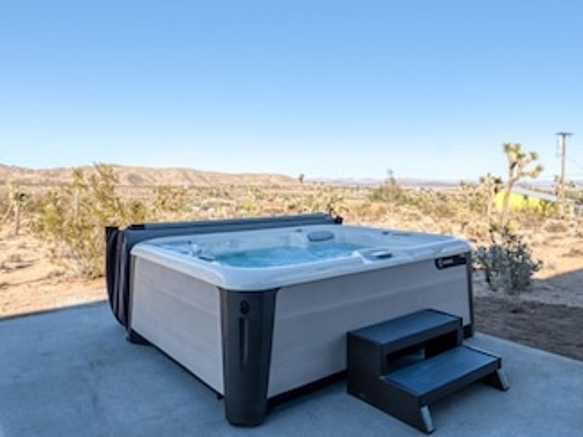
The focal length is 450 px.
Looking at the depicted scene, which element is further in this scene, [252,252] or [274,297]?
[252,252]

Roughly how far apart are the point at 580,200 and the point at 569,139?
8.79 m

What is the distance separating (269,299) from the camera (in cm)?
296

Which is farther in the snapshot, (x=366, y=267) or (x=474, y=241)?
(x=474, y=241)

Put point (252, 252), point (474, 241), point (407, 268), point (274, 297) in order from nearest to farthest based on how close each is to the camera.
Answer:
1. point (274, 297)
2. point (407, 268)
3. point (252, 252)
4. point (474, 241)

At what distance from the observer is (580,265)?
10156 millimetres

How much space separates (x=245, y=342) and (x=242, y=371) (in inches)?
7.3

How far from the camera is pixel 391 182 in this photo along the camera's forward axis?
31741 mm

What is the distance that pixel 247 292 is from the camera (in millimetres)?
2920

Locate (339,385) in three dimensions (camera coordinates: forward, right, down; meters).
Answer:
(3.57, 0.39, 1.27)

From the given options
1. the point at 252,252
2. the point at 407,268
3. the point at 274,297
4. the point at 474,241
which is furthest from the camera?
the point at 474,241

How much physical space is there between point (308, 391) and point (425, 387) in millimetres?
868

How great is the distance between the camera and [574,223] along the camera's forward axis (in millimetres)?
18752

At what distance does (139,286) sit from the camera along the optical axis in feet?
14.6

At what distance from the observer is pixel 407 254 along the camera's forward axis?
146 inches

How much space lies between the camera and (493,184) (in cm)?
2103

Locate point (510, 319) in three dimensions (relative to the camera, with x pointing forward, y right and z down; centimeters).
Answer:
(567, 281, 126)

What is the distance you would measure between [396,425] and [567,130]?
30842mm

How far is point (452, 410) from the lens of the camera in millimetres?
3126

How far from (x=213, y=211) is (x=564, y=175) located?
21070 mm

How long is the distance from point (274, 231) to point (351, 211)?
667 inches

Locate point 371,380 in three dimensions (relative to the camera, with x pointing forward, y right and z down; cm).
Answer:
(321, 58, 111)

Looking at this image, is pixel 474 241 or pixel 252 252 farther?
pixel 474 241
